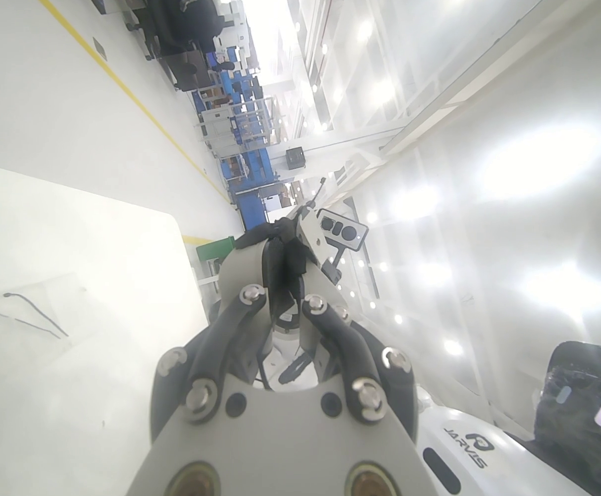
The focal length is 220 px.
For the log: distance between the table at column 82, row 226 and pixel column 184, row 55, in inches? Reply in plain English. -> The real-world distance between the table at column 82, row 226 and pixel column 184, row 55 is approximately 160.8 in.
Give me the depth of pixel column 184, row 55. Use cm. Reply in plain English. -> Looking through the camera, pixel column 184, row 55 is about 310.8 cm away.
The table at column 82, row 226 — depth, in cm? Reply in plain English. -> From the viewpoint of this photo, the table at column 82, row 226 is 37.8 cm away.
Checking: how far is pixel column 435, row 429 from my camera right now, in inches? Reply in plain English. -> Measured from the camera, pixel column 435, row 429 is 16.4 in away.
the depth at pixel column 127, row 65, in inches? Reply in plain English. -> From the lens, pixel column 127, row 65 is about 83.4 in away.
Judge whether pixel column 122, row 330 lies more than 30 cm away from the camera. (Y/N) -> Y
